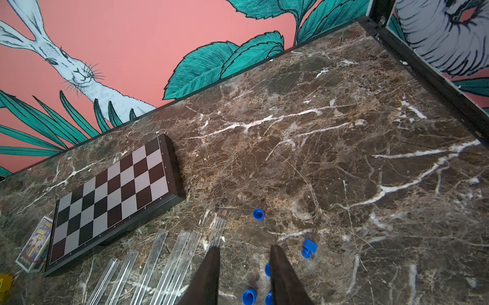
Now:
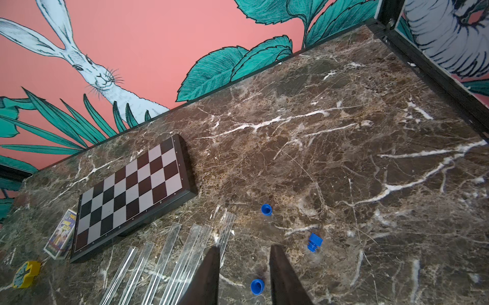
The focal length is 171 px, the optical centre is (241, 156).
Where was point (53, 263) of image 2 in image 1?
[26, 277]
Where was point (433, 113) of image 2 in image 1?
[427, 112]
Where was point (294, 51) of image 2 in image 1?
[286, 48]
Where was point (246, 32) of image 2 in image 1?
[236, 27]
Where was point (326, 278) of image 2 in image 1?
[321, 286]
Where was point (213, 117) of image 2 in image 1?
[202, 115]
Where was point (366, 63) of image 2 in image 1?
[359, 61]
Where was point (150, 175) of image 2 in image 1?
[133, 179]
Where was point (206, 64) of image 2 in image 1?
[194, 60]
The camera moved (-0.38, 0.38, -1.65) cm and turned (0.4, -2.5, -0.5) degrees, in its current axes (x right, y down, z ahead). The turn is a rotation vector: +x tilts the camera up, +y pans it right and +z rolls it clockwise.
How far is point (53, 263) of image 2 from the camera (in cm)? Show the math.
Match in image 1: (26, 277)
Lens distortion: small, but non-square pixels can throw off triangulation
Depth by eye ≈ 38.5 cm
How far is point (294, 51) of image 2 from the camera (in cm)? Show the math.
Match in image 1: (286, 48)
Lens distortion: small, but non-square pixels can throw off triangulation
Depth by eye ≈ 44.2 cm
